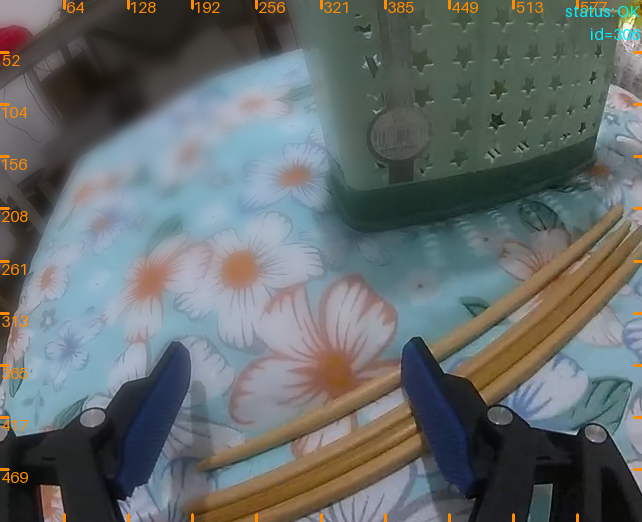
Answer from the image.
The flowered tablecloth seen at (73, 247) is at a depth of 8.7 inches.
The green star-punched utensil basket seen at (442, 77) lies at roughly 4.7 inches from the camera.
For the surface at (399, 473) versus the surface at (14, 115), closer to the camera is the surface at (399, 473).
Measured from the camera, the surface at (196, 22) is 55.3 inches away.
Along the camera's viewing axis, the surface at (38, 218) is 37.2 inches out.
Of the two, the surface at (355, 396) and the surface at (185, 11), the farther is the surface at (185, 11).
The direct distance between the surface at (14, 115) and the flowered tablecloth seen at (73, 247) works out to 69.3 inches.
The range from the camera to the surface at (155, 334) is 5.4 inches.
